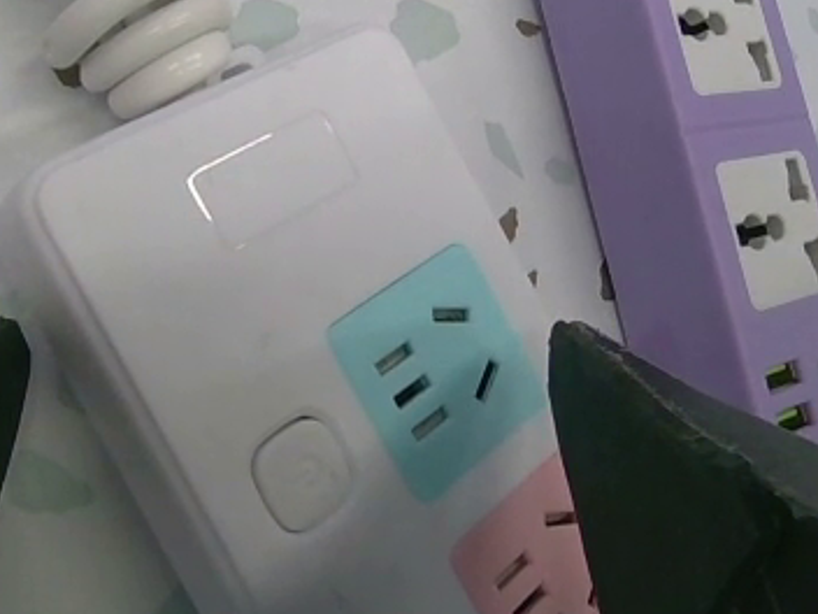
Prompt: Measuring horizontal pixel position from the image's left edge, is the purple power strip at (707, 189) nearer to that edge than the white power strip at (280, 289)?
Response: No.

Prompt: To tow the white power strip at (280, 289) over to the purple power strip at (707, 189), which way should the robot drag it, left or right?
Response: Right.

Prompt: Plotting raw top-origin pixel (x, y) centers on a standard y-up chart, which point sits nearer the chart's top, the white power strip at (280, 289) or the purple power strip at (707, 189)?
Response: The white power strip.

